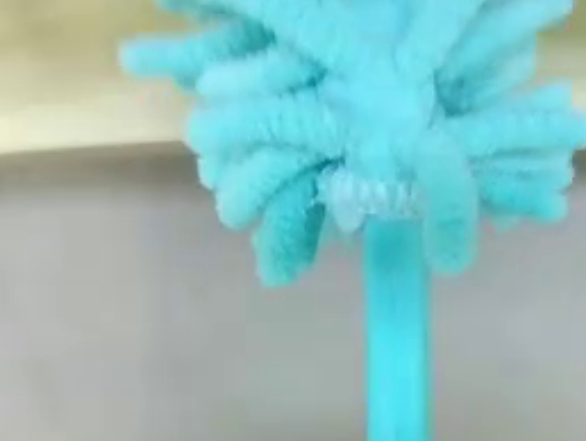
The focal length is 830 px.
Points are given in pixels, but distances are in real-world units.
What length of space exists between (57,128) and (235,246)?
0.163m

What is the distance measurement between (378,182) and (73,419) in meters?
0.282

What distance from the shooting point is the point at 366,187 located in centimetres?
12.4

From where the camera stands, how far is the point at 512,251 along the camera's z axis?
1.106 feet

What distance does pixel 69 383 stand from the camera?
36.6 centimetres

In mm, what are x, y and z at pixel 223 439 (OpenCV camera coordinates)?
(-31, 95, 351)

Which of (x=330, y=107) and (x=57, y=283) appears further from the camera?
(x=57, y=283)

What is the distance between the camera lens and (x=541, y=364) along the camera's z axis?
329mm

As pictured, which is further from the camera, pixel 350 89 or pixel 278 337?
pixel 278 337

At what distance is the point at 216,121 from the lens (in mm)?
132

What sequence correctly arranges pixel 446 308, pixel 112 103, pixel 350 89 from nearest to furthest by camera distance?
1. pixel 350 89
2. pixel 112 103
3. pixel 446 308

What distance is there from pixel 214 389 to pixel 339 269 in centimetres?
7.6

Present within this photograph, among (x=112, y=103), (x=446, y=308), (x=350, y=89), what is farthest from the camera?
(x=446, y=308)

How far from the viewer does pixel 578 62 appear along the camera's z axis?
18.1 cm

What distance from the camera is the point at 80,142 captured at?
0.201 metres

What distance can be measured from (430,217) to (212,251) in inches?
9.63

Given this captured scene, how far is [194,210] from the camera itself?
1.197ft

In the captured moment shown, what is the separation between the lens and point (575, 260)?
33.2cm

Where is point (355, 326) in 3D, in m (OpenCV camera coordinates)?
(0.026, 0.044, 0.345)

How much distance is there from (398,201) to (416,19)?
0.093 ft

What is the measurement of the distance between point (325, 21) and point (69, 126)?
0.317ft

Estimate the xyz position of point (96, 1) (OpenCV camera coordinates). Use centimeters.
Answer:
(-5.0, -5.7, 20.6)
